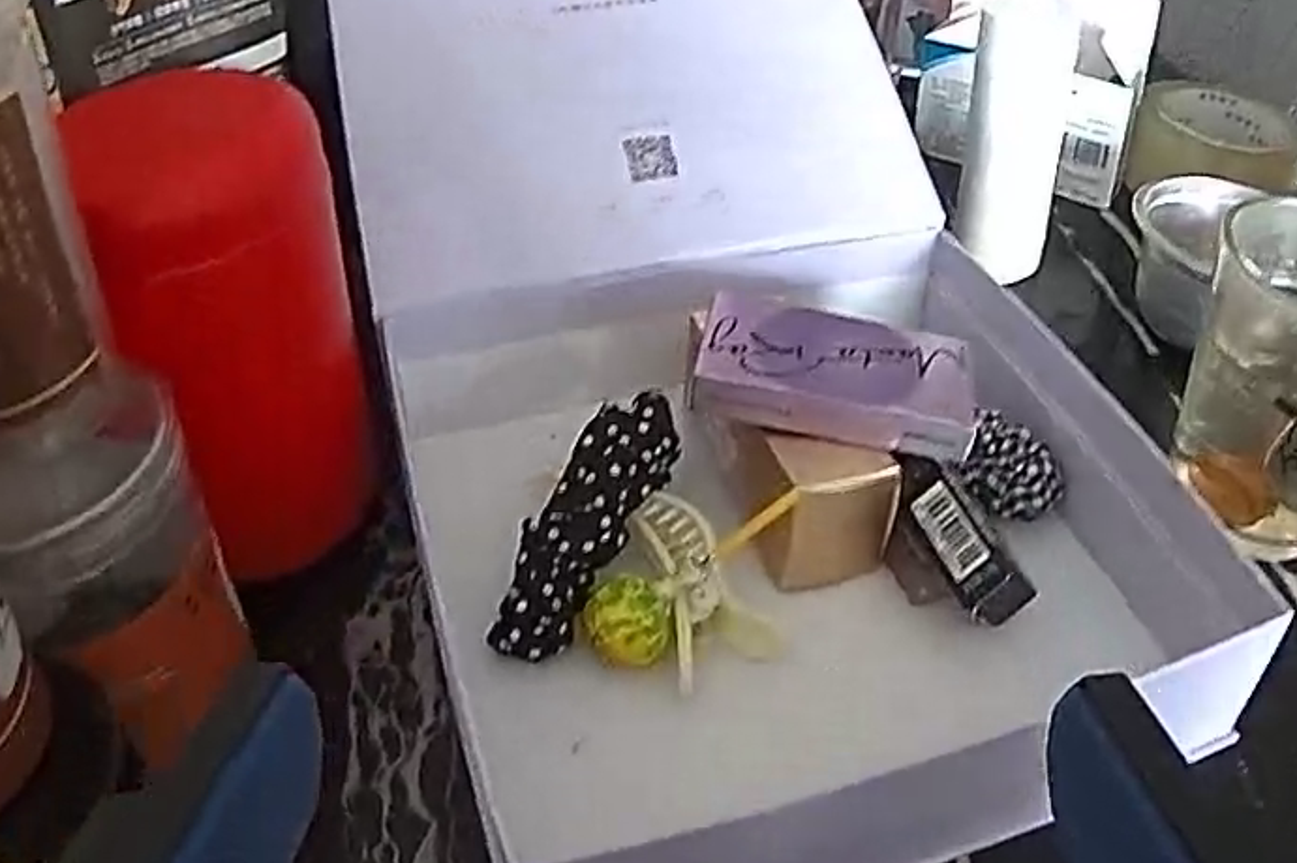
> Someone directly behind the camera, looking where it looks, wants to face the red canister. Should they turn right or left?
left
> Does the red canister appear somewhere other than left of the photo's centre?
no
